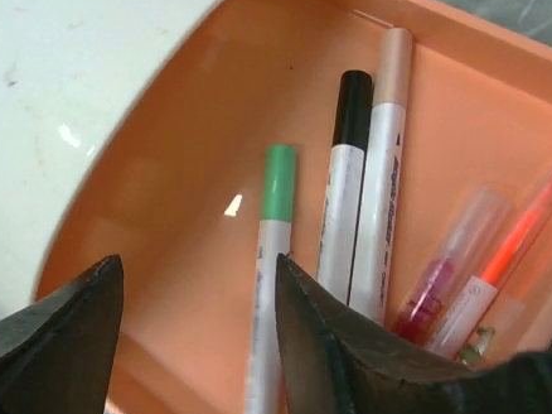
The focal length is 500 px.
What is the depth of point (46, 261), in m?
0.158
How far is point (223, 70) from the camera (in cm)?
21.4
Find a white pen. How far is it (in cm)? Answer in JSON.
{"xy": [385, 150], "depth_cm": 18.3}
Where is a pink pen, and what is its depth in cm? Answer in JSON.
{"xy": [454, 261], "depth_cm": 17.4}
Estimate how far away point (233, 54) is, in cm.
21.4
